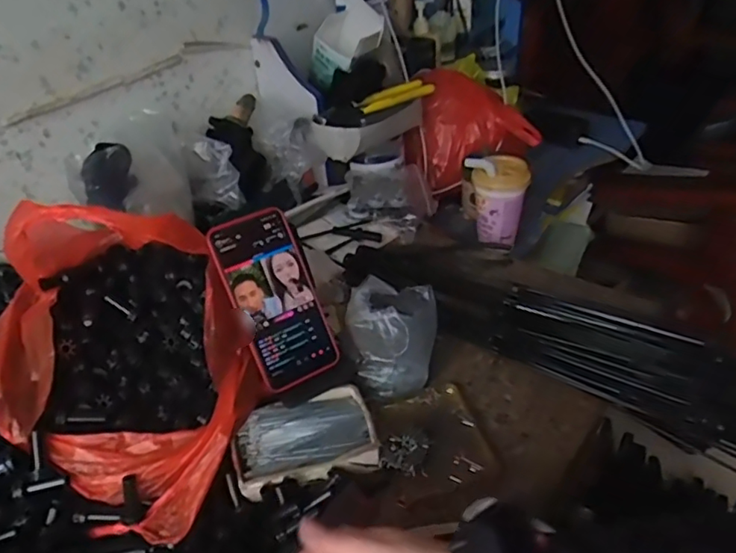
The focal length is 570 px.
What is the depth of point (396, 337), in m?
0.57
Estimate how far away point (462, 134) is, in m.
0.89
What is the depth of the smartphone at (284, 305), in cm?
53.8
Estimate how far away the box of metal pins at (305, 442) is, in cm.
53.0
